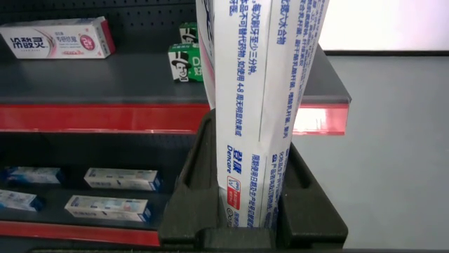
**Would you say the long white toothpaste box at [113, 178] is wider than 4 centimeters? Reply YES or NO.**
YES.

